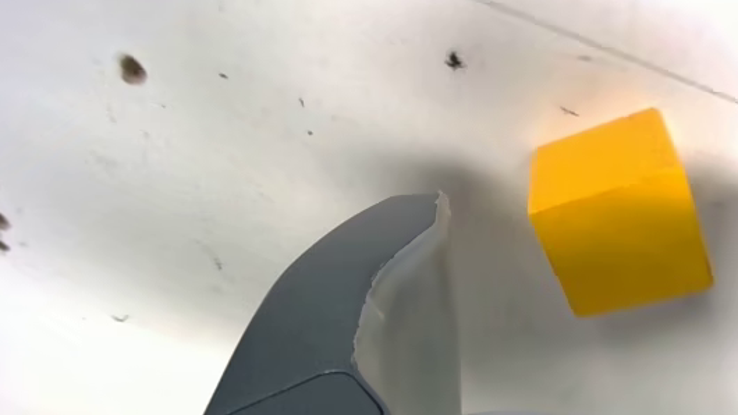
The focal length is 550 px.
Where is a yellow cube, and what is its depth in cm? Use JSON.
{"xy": [614, 220], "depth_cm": 14.2}
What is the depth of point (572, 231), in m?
0.147
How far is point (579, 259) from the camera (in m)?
0.151
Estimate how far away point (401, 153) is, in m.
0.187
